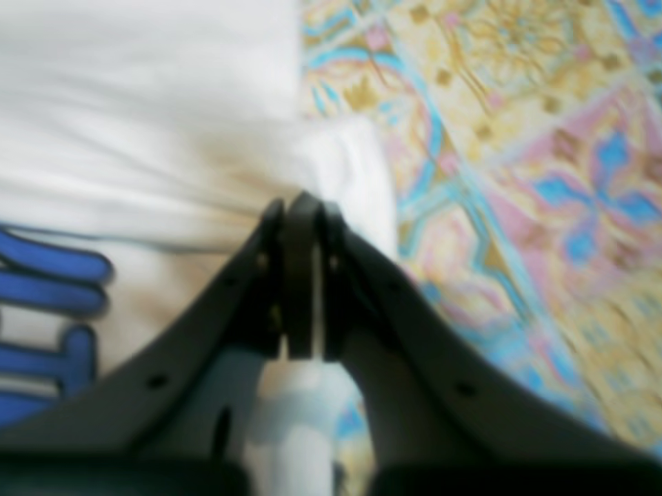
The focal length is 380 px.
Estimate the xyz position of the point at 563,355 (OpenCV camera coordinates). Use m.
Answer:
(0.115, 0.054, 0.194)

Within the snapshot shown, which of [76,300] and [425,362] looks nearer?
[425,362]

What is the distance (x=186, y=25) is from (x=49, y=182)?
101mm

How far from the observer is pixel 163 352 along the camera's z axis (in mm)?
63

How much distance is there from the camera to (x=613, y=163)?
0.189 meters

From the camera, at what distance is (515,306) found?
7.55 inches

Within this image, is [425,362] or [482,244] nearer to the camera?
[425,362]

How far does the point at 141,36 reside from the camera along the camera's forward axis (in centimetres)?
17.7

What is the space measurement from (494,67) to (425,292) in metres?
0.112

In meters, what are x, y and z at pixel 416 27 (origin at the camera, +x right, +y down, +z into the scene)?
(0.040, -0.104, 0.181)

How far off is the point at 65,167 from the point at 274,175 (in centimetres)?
10.2

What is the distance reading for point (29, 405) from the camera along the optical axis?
0.607ft

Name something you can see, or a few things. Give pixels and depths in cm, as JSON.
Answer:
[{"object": "T-shirt", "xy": [94, 131], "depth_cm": 17.4}]

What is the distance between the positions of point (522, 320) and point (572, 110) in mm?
104

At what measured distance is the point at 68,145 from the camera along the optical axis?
6.80 inches

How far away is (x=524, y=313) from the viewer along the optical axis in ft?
0.630

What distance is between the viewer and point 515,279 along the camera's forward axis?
0.626 feet
